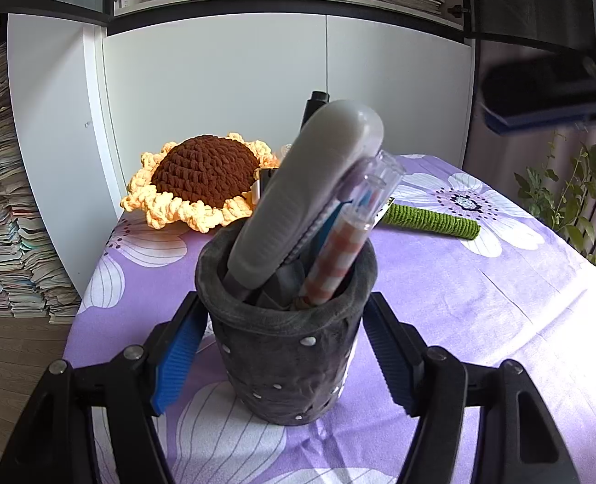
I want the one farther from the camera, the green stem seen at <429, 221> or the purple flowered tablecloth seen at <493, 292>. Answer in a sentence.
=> I think the green stem.
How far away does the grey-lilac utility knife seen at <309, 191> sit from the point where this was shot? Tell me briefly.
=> 7 cm or so.
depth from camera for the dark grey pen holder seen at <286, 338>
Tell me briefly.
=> Close to 8 cm.
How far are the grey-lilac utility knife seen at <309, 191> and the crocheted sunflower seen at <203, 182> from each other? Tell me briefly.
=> ~23 cm
